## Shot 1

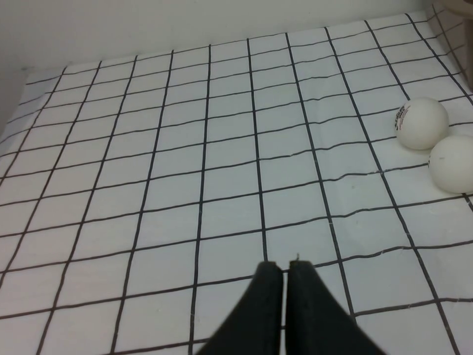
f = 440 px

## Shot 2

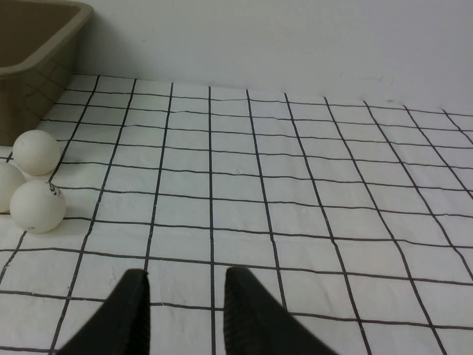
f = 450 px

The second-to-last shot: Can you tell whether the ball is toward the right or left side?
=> right
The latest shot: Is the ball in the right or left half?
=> left
